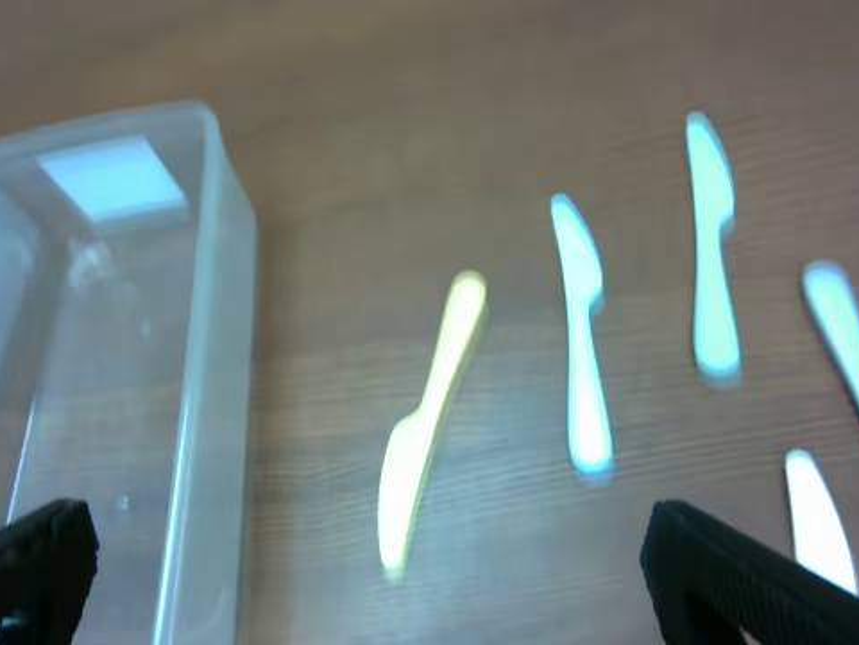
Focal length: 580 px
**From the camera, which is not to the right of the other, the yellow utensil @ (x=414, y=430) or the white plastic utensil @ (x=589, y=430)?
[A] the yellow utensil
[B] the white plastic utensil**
[A]

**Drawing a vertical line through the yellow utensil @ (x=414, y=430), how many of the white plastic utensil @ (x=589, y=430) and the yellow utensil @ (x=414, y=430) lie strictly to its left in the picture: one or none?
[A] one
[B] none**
[B]

